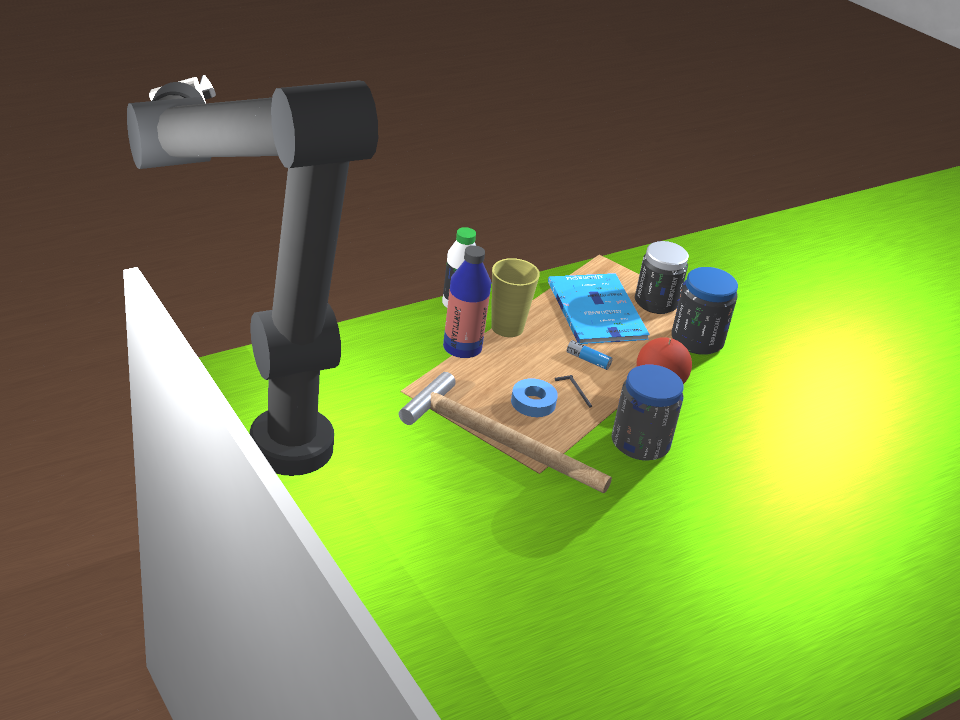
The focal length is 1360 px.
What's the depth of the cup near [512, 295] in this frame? 2.07 metres.
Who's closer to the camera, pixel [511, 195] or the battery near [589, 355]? The battery near [589, 355].
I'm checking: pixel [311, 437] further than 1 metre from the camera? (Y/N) Y.
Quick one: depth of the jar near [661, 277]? 2.17 metres.
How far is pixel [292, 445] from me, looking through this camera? 1.82 metres.
